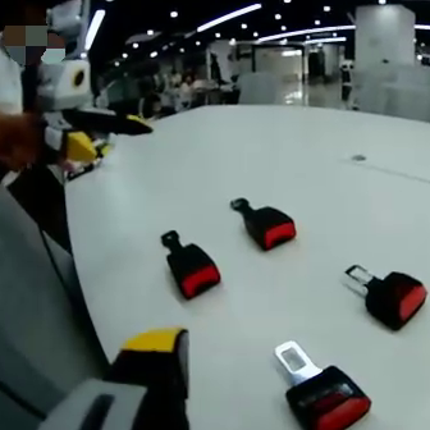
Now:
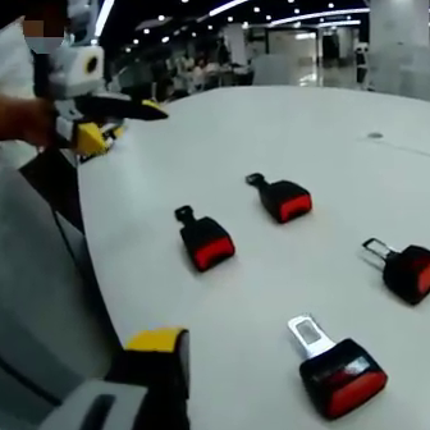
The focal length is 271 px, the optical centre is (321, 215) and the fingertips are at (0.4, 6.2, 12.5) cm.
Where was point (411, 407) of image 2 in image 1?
[396, 429]
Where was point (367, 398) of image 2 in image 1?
[352, 422]
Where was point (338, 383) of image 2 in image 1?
[324, 408]
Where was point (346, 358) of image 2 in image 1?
[331, 385]
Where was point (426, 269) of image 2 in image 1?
[408, 295]
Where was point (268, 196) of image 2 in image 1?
[252, 222]
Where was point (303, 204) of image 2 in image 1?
[287, 231]
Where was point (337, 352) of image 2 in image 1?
[322, 379]
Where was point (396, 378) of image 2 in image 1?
[379, 402]
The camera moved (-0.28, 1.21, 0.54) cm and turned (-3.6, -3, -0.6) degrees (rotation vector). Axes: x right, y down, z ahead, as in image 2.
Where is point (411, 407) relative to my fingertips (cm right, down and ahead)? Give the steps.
Match in image 1: (396, 429)
Lens distortion: too large to triangulate
Depth ≈ 14.9 cm
Right of the camera ≈ 6.4 cm
Down from the camera ≈ 13.7 cm
Offset = (right, down, depth) − fingertips = (6.4, 13.7, 14.9) − (0.4, 6.2, 12.5) = (6.0, 7.5, 2.4) cm
Would the fingertips close on that exact spot? no
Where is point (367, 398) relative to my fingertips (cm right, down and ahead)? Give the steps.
Match in image 1: (352, 422)
Lens distortion: too large to triangulate
Depth ≈ 15.3 cm
Right of the camera ≈ 3.2 cm
Down from the camera ≈ 12.6 cm
Offset = (right, down, depth) − fingertips = (3.2, 12.6, 15.3) − (0.4, 6.2, 12.5) = (2.8, 6.4, 2.8) cm
Would the fingertips close on that exact spot? no
